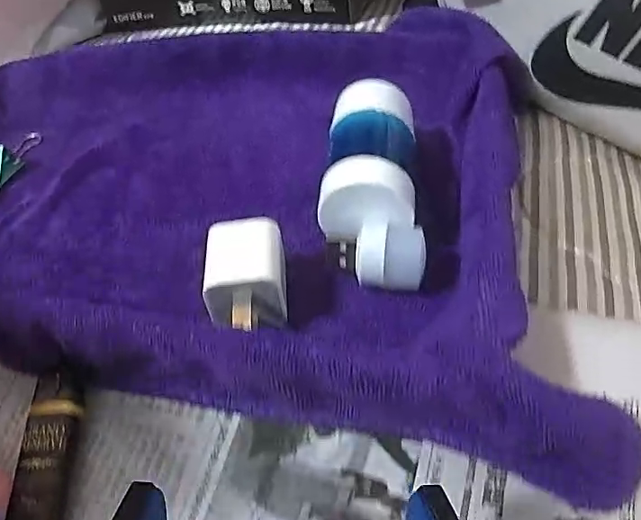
Between point (29, 480) and point (353, 178), the lens is nearest to point (29, 480).
The 3D distance between point (611, 390) and point (29, 480) comes to 20 cm.
The distance from point (57, 150) to point (333, 271) is 20 cm.
The Euclidean distance from point (142, 84) to point (611, 129) measures 27 cm.
Along the camera's viewing axis, point (142, 84) is 32 cm out.
The distance between the lens and point (57, 150) is 30 cm.
